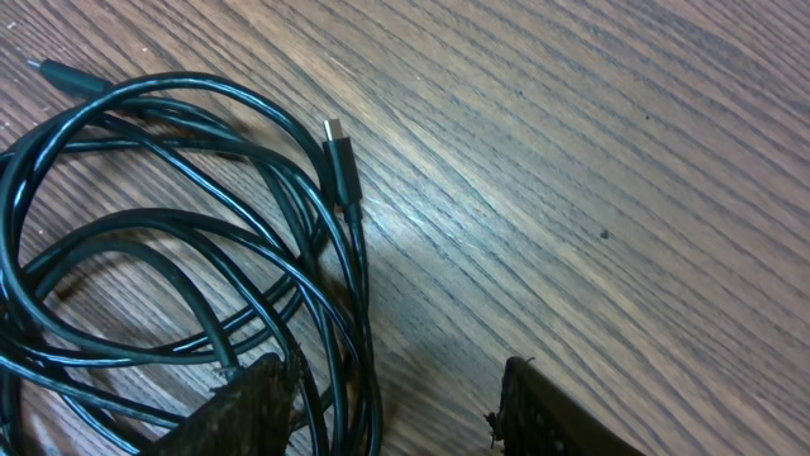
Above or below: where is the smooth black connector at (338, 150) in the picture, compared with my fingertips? above
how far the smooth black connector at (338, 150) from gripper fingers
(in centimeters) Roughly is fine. 9 centimeters
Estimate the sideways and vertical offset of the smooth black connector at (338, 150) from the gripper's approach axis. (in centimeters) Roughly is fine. left by 2 centimeters and up by 3 centimeters
